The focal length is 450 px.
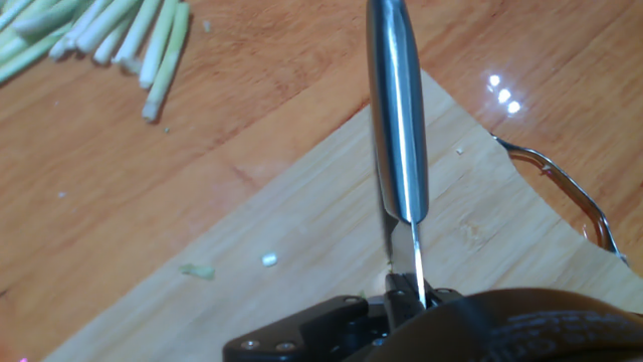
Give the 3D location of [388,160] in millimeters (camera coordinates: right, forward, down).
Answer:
(24, 181, -9)

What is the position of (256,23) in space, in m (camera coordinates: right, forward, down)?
(-0.052, 0.332, -0.116)

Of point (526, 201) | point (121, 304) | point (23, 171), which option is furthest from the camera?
point (23, 171)

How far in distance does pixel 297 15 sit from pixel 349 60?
0.053 metres

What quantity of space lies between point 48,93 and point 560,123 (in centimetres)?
35.0

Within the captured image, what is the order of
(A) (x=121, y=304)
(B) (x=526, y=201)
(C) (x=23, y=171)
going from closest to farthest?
(A) (x=121, y=304), (B) (x=526, y=201), (C) (x=23, y=171)

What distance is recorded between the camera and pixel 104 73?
31.8cm

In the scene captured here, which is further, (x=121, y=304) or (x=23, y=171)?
(x=23, y=171)

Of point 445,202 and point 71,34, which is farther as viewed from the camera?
point 71,34

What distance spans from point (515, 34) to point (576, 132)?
3.28 inches

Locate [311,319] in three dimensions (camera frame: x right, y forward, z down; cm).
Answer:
(-0.4, 12.6, 3.8)

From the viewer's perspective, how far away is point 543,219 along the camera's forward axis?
10.68 inches

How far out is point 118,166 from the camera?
0.298 m

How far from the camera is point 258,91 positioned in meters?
0.316

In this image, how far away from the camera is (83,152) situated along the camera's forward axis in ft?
0.985

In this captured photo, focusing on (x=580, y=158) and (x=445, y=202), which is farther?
(x=580, y=158)

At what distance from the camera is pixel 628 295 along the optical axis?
0.258 metres

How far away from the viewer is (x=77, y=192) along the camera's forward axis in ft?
0.956

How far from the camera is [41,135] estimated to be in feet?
0.995

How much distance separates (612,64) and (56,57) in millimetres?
392

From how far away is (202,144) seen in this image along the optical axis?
303 millimetres

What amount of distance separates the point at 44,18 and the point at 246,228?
0.207m

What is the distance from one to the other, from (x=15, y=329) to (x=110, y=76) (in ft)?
0.559
